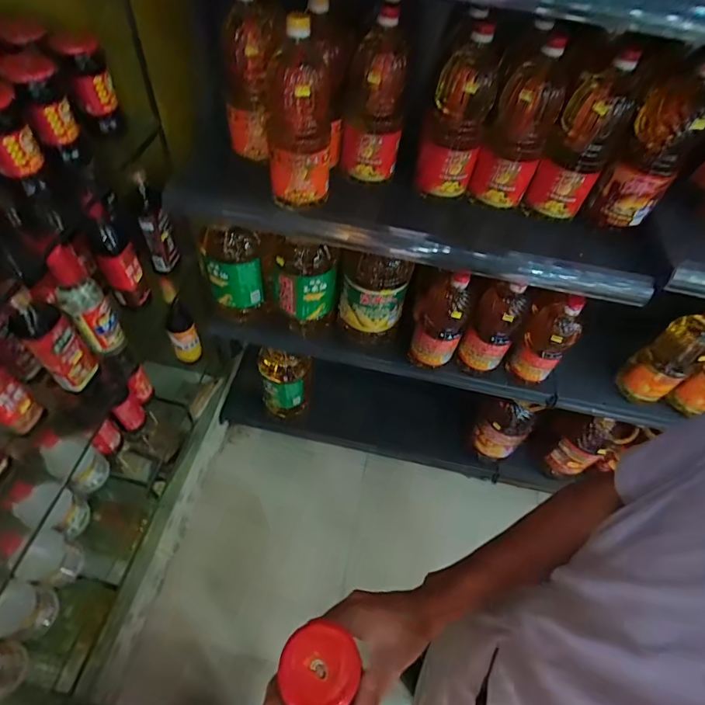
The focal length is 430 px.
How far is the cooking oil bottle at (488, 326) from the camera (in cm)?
95.5
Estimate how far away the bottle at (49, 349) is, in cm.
69.9
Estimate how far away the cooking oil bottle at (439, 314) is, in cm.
96.9
